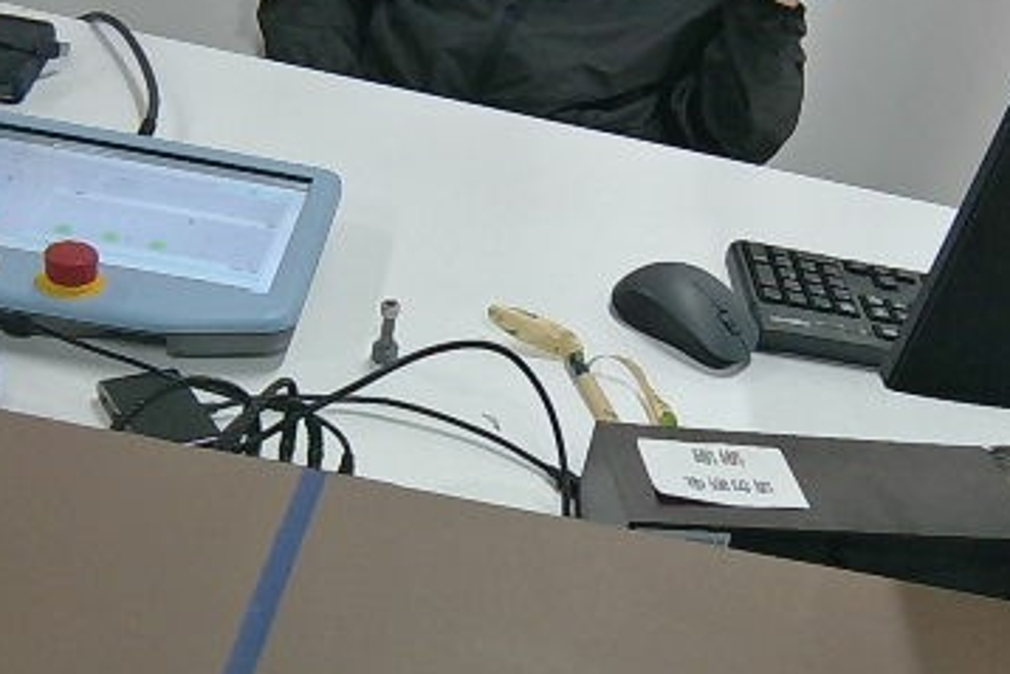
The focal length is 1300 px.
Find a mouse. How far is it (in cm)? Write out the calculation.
Position in the image: (675, 303)
Edge pixels: (626, 276), (755, 345)
Size in pixels = √((755 - 626)² + (345 - 276)²) = 146 px
Real size ≈ 10.0 cm
Depth = focal length × real size / size in pixels = 1300 × 10.0 / 146 = 89.0 cm
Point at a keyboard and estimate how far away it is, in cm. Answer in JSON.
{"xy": [833, 308], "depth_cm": 93.7}
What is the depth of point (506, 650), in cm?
46.9
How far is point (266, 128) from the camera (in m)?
1.031
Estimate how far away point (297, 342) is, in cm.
79.1
